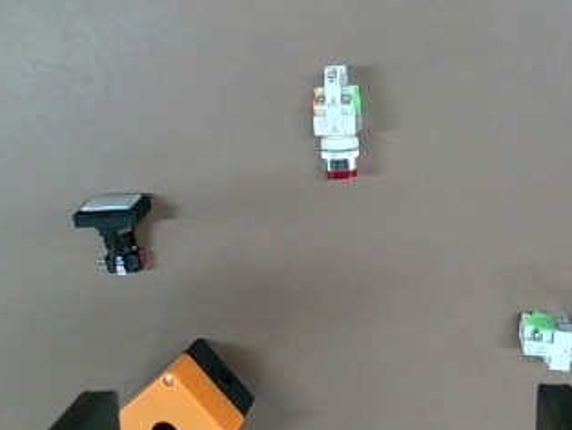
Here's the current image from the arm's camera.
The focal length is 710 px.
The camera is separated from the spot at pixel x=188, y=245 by 59.1cm.
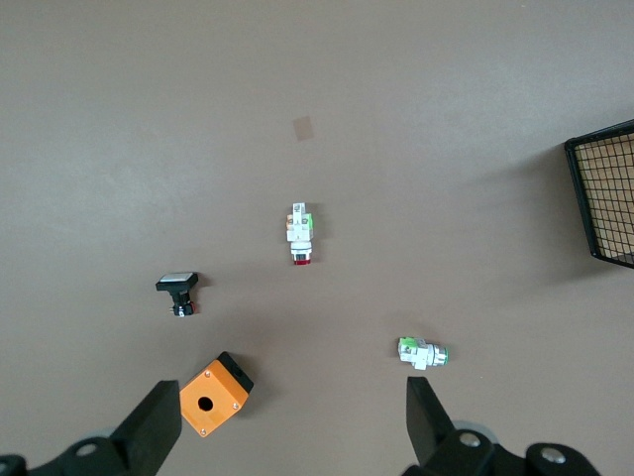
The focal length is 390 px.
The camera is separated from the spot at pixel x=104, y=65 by 53.9cm.
